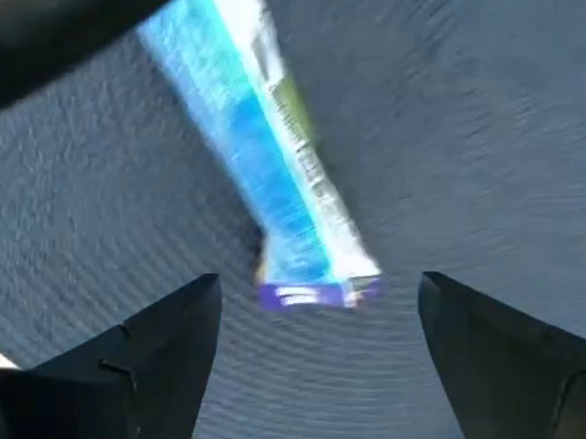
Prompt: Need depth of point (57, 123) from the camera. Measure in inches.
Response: It's 5.1 in away.

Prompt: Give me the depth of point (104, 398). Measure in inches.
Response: The camera is 2.0 in from point (104, 398).

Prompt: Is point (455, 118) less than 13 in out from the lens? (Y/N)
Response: Y

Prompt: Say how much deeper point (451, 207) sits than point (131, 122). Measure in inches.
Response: Estimated 1.1 in.

